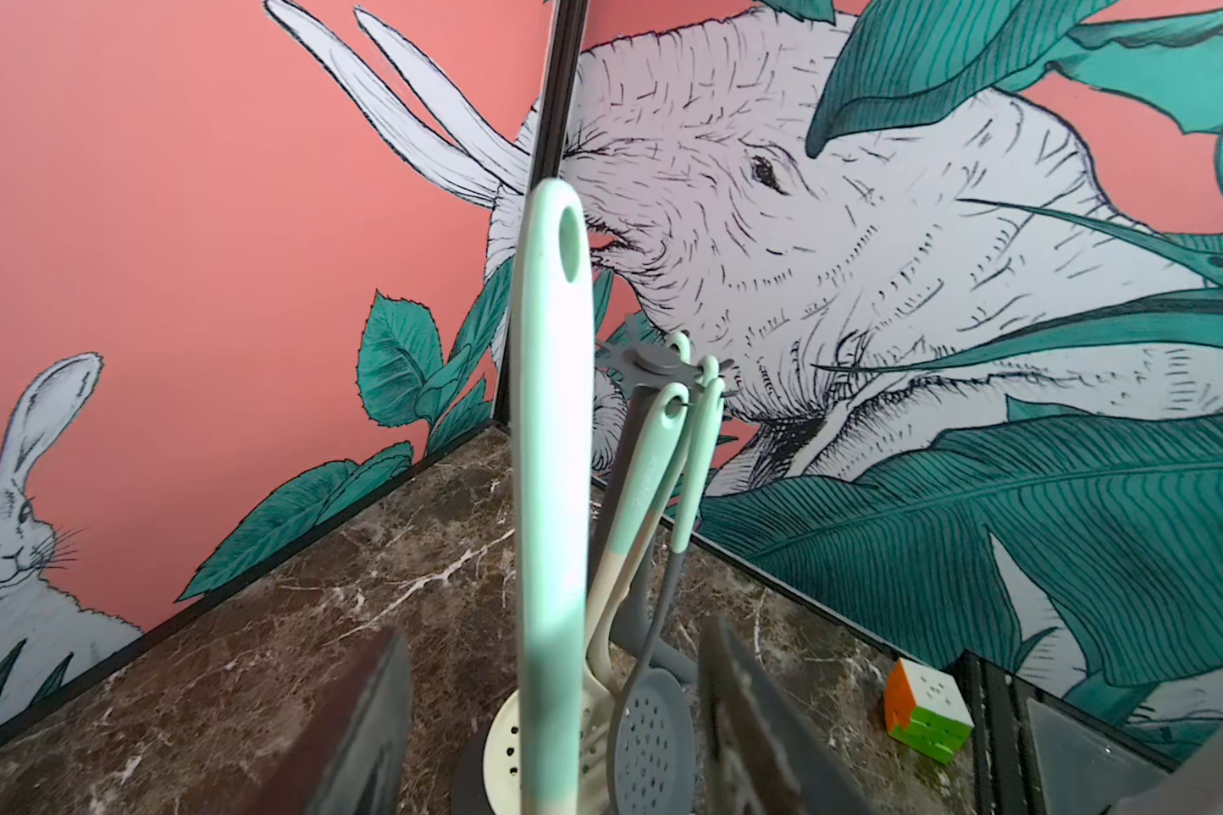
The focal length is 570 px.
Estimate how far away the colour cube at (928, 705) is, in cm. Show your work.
True span ≈ 8.2 cm
Opposite edges: (908, 746), (945, 673)
Apparent span = √((945 - 908)² + (746 - 673)²) = 82 px
Distance = focal length · true span / apparent span = 570 · 8.2 / 82 = 57.0 cm
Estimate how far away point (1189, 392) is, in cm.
56.3
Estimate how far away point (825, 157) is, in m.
0.685
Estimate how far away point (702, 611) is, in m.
0.710
